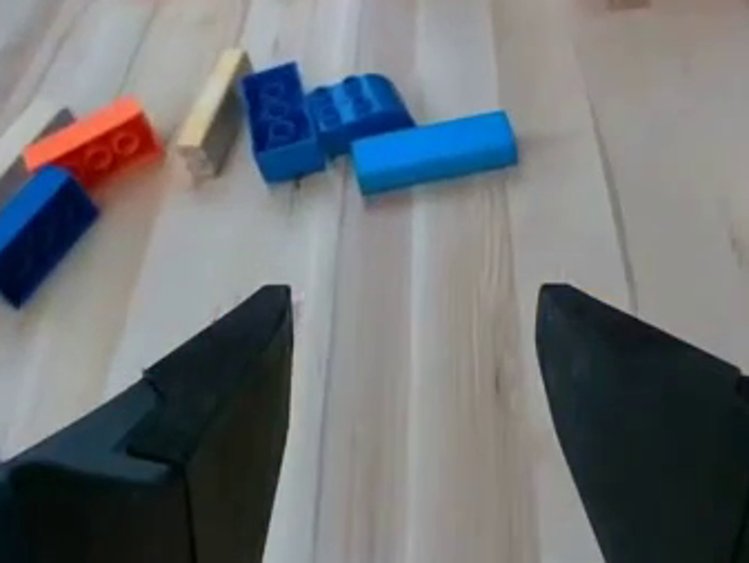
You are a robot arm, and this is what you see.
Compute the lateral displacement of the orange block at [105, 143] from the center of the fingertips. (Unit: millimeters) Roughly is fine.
138 mm left

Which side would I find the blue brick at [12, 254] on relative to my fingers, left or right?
left

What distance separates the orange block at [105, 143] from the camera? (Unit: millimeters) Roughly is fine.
378 mm

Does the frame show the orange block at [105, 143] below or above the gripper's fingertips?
above

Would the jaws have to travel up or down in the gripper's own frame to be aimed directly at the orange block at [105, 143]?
down

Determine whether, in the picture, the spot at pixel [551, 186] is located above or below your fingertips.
above

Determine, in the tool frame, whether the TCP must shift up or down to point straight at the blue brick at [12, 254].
down

